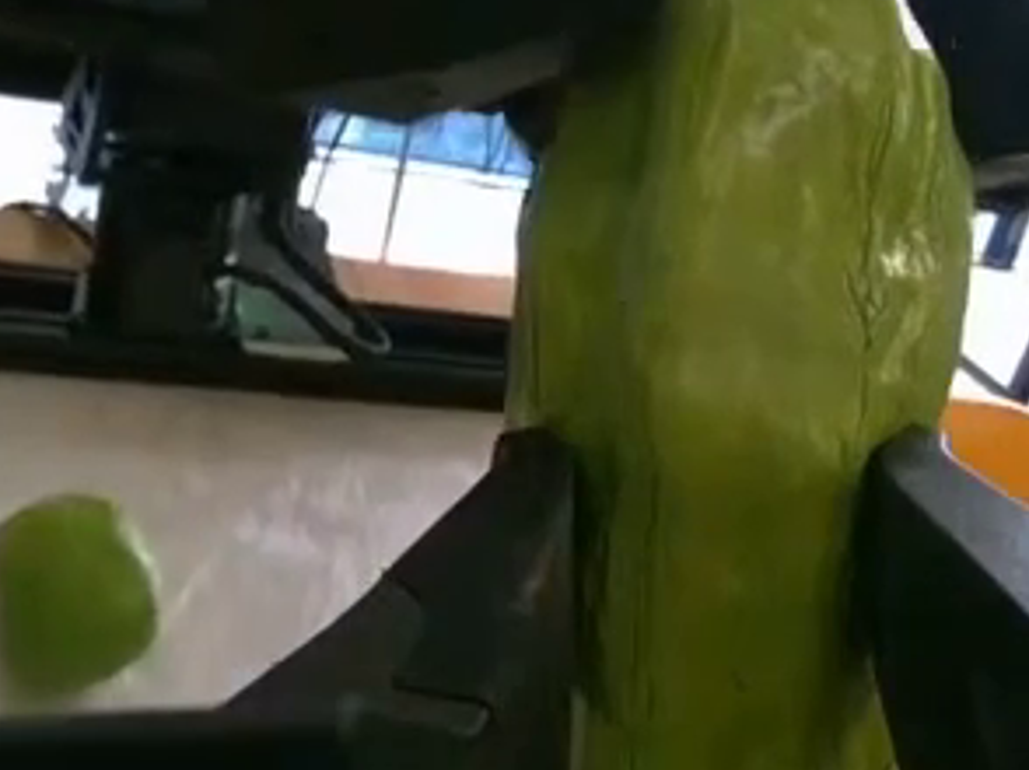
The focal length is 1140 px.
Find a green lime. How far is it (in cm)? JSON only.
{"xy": [68, 554], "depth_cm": 30.1}
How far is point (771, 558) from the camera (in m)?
0.090
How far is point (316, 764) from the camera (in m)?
0.036
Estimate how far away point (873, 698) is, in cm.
9.6
